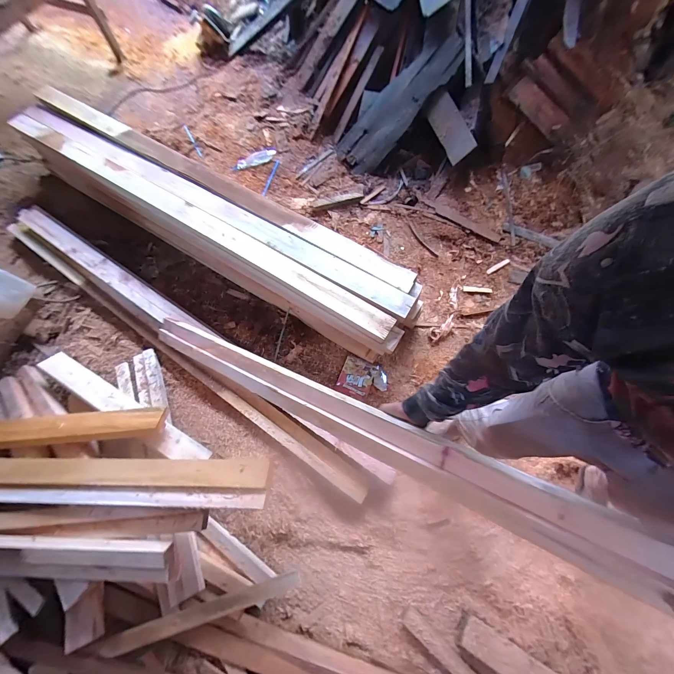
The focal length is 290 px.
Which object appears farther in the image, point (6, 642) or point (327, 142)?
point (327, 142)

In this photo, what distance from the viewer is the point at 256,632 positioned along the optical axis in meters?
0.880

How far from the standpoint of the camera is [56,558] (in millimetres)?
784

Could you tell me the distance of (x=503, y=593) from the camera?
37.88 inches

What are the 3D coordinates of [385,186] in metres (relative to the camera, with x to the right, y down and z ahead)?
(0.264, -0.818, 1.561)

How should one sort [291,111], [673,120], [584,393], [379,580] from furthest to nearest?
1. [291,111]
2. [673,120]
3. [379,580]
4. [584,393]

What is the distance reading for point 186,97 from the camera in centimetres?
203.1

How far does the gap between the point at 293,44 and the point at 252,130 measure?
0.744 meters

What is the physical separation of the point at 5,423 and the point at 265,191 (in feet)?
4.855

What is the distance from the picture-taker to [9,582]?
0.841 metres

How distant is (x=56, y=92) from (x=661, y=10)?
9.668 ft

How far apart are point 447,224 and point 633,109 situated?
0.892m

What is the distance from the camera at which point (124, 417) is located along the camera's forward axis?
101.2cm

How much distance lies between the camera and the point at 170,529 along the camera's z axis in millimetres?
807

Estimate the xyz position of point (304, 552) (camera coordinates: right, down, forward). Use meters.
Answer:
(-0.116, 0.760, 1.014)

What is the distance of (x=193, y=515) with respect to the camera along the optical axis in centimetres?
81.7

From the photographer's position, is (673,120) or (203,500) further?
(673,120)

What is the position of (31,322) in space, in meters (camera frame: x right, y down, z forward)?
(-1.349, -0.063, 1.267)

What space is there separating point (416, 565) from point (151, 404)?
1147mm

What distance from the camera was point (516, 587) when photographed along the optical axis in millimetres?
966

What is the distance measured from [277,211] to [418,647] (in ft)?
5.203

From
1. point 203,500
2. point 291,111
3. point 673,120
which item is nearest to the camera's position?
point 203,500

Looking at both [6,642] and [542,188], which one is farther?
[542,188]
